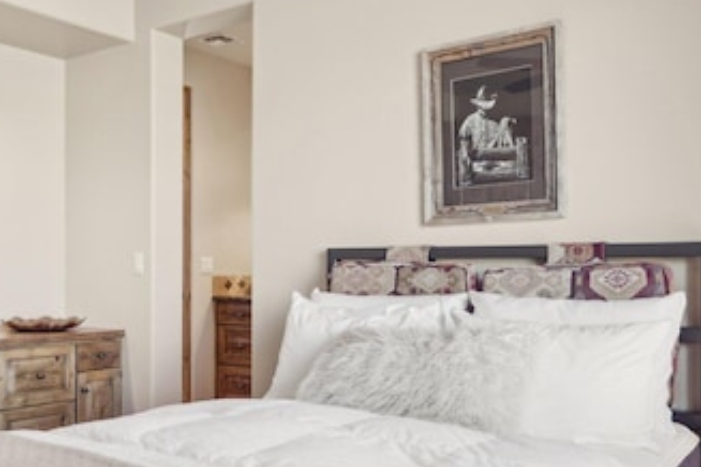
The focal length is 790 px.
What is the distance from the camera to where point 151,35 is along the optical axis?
4.27 meters

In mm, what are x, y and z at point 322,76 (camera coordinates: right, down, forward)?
(-126, -713, 3597)

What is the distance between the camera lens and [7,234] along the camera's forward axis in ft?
14.3

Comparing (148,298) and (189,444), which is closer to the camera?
(189,444)

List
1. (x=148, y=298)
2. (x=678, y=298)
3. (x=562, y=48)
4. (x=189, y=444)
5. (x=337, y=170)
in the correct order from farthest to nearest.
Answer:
(x=148, y=298) > (x=337, y=170) > (x=562, y=48) > (x=678, y=298) > (x=189, y=444)

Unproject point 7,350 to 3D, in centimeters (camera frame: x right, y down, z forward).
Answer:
(-163, 56, 371)

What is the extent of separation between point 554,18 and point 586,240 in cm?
84

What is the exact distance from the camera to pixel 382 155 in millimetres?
3394

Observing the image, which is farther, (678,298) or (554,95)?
(554,95)

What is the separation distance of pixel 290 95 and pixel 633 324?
1.99 metres

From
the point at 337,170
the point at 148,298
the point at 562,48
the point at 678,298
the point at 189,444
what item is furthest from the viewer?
the point at 148,298

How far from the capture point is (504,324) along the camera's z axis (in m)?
2.44

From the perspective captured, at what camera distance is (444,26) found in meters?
3.24

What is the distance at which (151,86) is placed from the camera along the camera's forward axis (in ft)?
13.9

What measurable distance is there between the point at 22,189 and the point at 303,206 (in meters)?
1.81

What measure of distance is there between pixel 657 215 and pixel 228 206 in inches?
132

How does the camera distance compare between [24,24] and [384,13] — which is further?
[24,24]

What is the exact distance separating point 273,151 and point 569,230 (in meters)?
1.51

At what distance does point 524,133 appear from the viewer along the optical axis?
9.88ft

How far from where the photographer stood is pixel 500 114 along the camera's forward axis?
3070 mm

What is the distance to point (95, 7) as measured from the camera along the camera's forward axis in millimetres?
4179

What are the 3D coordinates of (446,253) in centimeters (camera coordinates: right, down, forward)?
(39, 8, 318)

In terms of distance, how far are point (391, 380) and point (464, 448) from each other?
0.48 metres
